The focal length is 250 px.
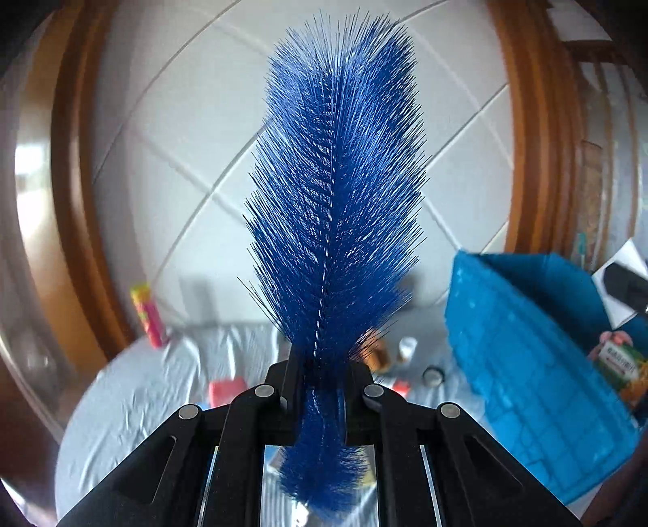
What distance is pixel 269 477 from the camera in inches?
13.54

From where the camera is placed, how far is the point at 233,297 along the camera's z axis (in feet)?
2.594

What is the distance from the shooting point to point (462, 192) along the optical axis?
0.733m

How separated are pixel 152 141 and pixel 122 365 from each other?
2.310ft

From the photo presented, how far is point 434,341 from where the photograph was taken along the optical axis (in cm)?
68.6

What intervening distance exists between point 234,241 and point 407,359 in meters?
0.588

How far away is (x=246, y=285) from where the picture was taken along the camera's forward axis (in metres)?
0.777

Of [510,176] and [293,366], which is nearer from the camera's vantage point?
[293,366]

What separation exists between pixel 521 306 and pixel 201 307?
878 mm

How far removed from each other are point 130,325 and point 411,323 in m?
1.027

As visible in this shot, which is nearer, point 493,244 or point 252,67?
point 252,67

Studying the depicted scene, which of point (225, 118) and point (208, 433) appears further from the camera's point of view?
point (225, 118)

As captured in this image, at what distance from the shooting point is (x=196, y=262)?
727mm

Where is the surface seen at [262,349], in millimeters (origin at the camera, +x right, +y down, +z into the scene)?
(-164, 211, 693)

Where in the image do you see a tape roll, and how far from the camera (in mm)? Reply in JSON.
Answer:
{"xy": [432, 375], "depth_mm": 520}

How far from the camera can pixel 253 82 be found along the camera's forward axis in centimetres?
53.4

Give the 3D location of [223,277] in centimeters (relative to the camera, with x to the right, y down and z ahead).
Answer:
(-30.6, 0.2, 75.9)

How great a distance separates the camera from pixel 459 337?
50.4cm
